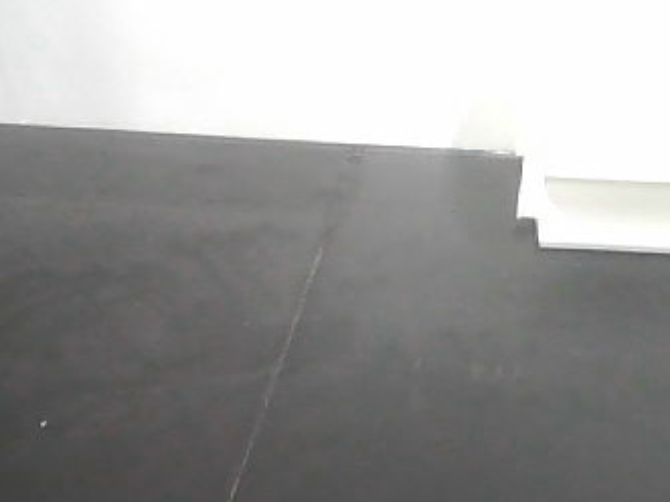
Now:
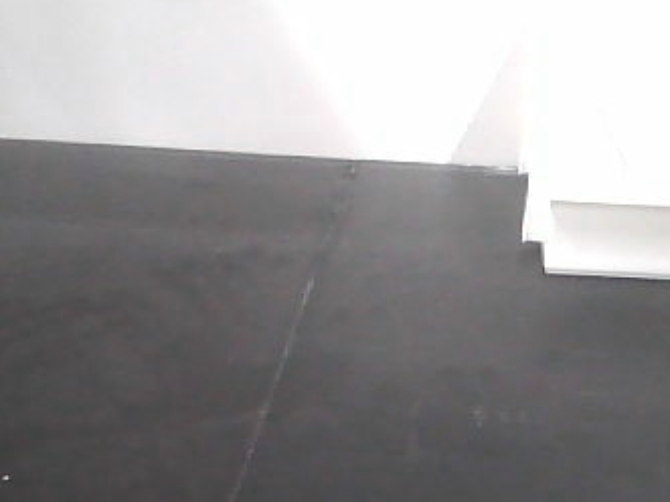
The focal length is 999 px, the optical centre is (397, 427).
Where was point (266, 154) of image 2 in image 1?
[274, 139]
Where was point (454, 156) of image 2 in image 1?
[454, 141]
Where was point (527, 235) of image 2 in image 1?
[522, 212]
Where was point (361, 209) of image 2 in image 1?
[365, 189]
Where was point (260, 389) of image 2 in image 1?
[273, 348]
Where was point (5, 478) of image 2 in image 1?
[43, 424]
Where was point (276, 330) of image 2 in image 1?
[287, 297]
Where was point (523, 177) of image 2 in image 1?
[518, 159]
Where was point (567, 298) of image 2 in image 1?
[560, 269]
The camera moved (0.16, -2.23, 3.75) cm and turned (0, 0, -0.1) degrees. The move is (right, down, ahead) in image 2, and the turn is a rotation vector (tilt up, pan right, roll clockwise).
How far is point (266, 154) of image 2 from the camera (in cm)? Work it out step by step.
In image 1: (274, 139)
Lens distortion: small
Corrected for the turn = (274, 139) rotated by (0, 0, 0.1) degrees = (275, 139)
Disparity in y = 139 − 154 = -15 px
Pixels from centre = 139 − 427 = -288 px
Depth = (focal length × move down − pixels from centre × move ahead) / disparity = (999 × (-2.23) − (-288) × 3.75) / (-15) = (-2227.77 − (-1080)) / (-15) = -1147.77 / (-15) = 76.5 cm
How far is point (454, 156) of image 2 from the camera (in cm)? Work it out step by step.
In image 1: (454, 141)
Lens distortion: small
Corrected for the turn = (454, 141) rotated by (0, 0, 0.1) degrees = (454, 141)
Disparity in y = 141 − 156 = -15 px
Pixels from centre = 141 − 427 = -286 px
Depth = (focal length × move down − pixels from centre × move ahead) / disparity = (999 × (-2.23) − (-286) × 3.75) / (-15) = (-2227.77 − (-1072.5)) / (-15) = -1155.27 / (-15) = 77.0 cm
